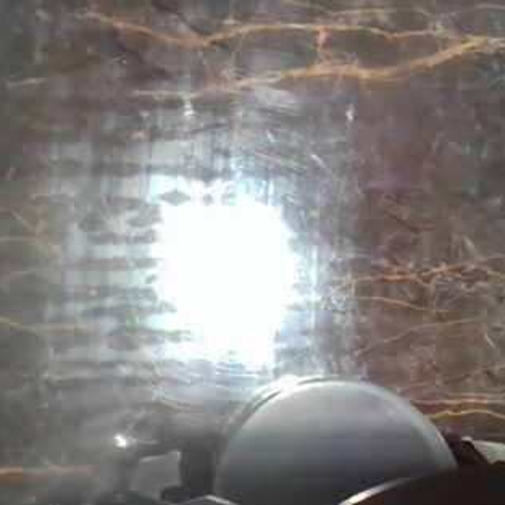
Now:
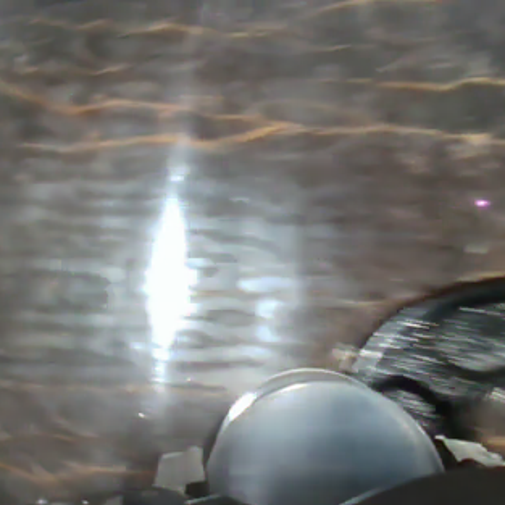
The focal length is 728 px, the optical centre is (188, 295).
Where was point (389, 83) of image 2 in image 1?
out of view
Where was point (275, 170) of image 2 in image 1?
[473, 100]
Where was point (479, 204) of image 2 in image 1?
out of view
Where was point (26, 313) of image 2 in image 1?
[158, 316]
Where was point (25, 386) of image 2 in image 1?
[163, 412]
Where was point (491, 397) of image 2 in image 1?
out of view
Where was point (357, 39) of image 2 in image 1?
out of view
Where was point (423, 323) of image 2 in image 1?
out of view
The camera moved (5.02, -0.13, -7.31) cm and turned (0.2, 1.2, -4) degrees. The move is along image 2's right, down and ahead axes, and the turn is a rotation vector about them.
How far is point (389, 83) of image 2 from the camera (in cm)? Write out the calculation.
In image 1: out of view, so can't triangulate
Depth by eye ≈ 30.1 cm
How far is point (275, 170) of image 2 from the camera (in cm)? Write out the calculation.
In image 1: (473, 100)
Lens distortion: small
Corrected for the turn = (473, 100) rotated by (-0.2, -1.2, 4) degrees = (468, 124)
Shift in x = 468 − 275 = 193 px
Pixels from centre = 468 − 188 = 280 px
Depth = (focal length × move right − pixels from centre × move ahead) ÷ shift = (728 × 5.02 − 280 × (-7.31)) ÷ 193 = (3654.56 − (-2046.8)) ÷ 193 = 5701.36 ÷ 193 = 29.5 cm
